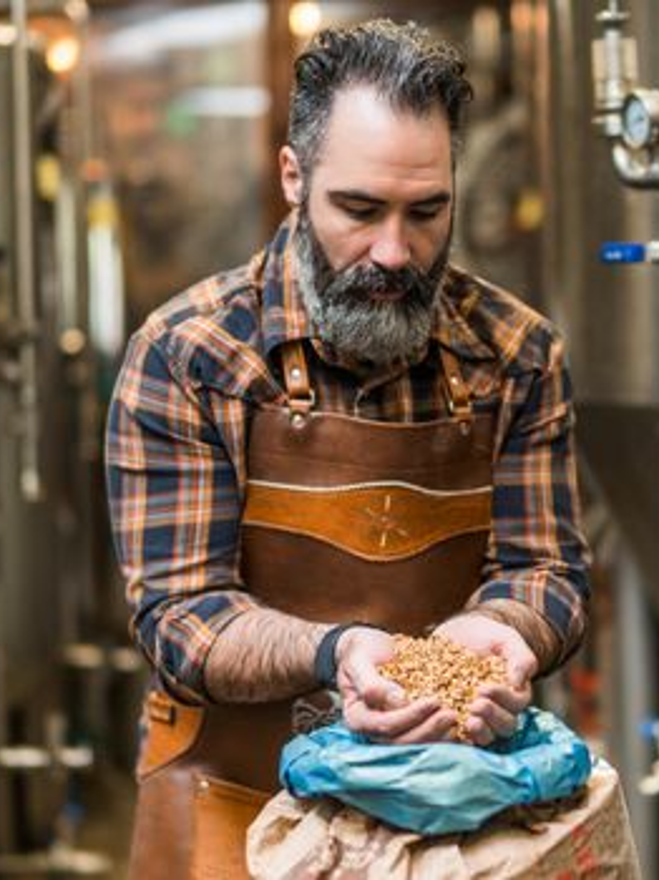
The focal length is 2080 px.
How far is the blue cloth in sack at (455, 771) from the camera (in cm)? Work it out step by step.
Edge pixels: (280, 785), (594, 762)
Physical size ≈ 28.1 cm
Apparent size = sqrt((594 - 280)^2 + (785 - 762)^2) = 315 px
Distance from the camera = focal length * physical size / apparent size = 2080 * 28.1 / 315 = 185.5 cm
